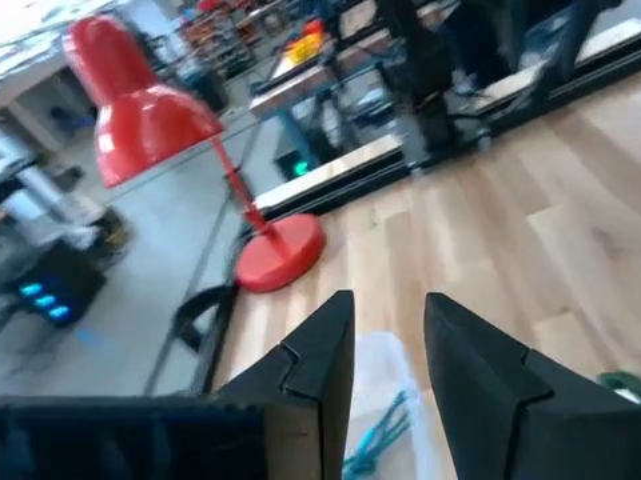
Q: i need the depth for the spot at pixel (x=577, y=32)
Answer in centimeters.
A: It's 26.0 centimeters away.
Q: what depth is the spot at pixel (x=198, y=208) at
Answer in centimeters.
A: Looks like 429.7 centimeters.
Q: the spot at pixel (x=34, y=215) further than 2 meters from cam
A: yes
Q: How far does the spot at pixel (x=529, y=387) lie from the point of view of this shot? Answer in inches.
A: Depth: 2.3 inches.
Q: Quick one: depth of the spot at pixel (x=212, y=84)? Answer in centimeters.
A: I'd estimate 564.8 centimeters.
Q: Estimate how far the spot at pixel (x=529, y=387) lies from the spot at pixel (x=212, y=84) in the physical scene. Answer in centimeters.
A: The distance is about 610.0 centimeters.
